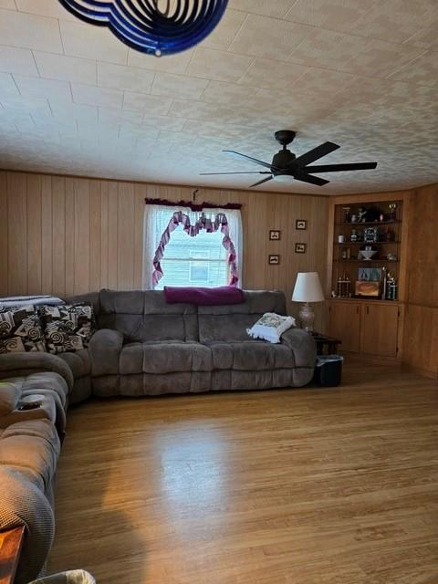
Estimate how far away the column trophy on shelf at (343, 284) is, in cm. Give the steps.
Edge pixels: (344, 273), (344, 298)
True size ≈ 36.0 cm
Size in the image = 298 - 273 = 25 px
Focal length ≈ 390 px
Depth = focal length · true size / size in the image = 390 · 36.0 / 25 = 561.6 cm
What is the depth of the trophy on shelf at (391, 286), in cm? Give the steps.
Edge pixels: (389, 272), (388, 300)
True size ≈ 38.1 cm
Size in the image = √((389 - 388)² + (300 - 272)²) = 28 px
Depth = focal length · true size / size in the image = 390 · 38.1 / 28 = 530.7 cm
